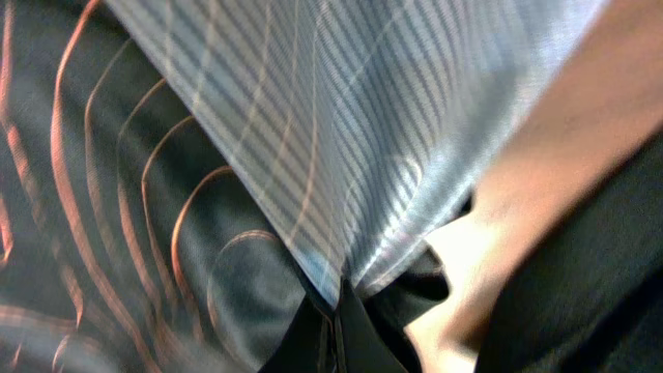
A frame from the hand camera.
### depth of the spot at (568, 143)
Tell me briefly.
The spot at (568, 143) sits 3.0 inches from the camera.

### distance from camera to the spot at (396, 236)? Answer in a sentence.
Seen from the camera, the spot at (396, 236) lies at a depth of 3.7 inches.

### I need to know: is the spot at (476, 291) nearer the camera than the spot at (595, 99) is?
Nope

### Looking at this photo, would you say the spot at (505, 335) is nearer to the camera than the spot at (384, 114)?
Nope

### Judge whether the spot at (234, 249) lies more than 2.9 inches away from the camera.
Yep

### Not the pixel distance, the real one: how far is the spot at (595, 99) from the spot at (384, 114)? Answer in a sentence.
The direct distance between the spot at (595, 99) and the spot at (384, 114) works out to 1.8 inches.

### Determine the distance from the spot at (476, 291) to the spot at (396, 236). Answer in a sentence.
Between the spot at (476, 291) and the spot at (396, 236), the distance is 1.3 inches.

